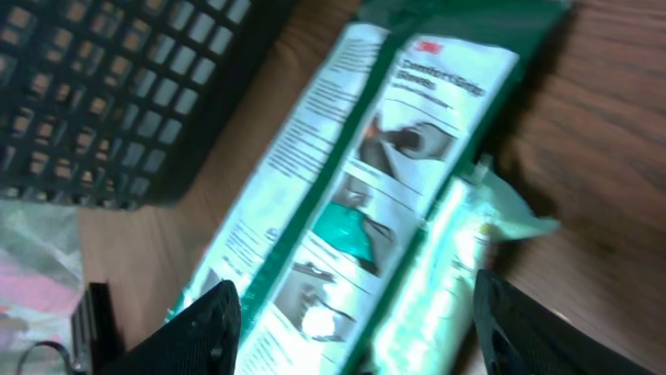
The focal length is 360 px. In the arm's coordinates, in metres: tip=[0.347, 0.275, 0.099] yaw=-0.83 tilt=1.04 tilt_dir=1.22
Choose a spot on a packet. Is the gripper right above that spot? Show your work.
Packet: at (318, 241)
Spot straight below the gripper: (466, 321)
Offset right in the picture ≈ -0.070 m
Offset up in the picture ≈ 0.042 m
Picture right, in the arm's axes = (cos(yaw), sin(yaw)) = (cos(-0.83), sin(-0.83)) = (0.675, -0.738)
Picture up, in the arm's axes = (-sin(yaw), cos(yaw)) = (0.738, 0.675)
Move = offset right · picture right + offset up · picture up = -0.070 · (0.675, -0.738) + 0.042 · (0.738, 0.675) = (-0.016, 0.080) m
Goal = tip + move = (0.347, 0.275) + (-0.016, 0.080) = (0.331, 0.355) m
Distance to move = √((-0.016)² + 0.080²) = 0.082 m
Lined up (within 0.02 m)? 0.082 ≥ 0.02, so no
